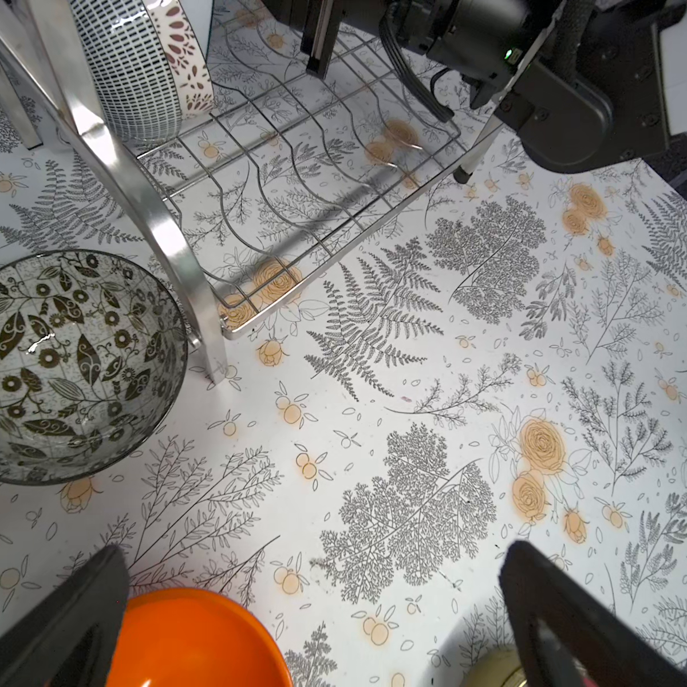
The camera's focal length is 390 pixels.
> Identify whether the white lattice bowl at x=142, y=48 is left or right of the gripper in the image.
left
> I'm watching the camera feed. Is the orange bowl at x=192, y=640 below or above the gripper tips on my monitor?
below
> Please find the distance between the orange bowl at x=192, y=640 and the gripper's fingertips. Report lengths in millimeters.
149
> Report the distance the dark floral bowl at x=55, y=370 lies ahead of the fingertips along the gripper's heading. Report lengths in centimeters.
14.2
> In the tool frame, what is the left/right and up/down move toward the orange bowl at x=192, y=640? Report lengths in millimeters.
60 to the left, 128 down
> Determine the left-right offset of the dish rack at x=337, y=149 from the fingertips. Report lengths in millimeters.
26 to the right
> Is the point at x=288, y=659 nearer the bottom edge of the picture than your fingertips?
yes
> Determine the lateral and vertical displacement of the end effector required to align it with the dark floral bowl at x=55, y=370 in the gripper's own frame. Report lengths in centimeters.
15.7 to the left, 3.4 down
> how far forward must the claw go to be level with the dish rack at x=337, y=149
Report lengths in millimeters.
352
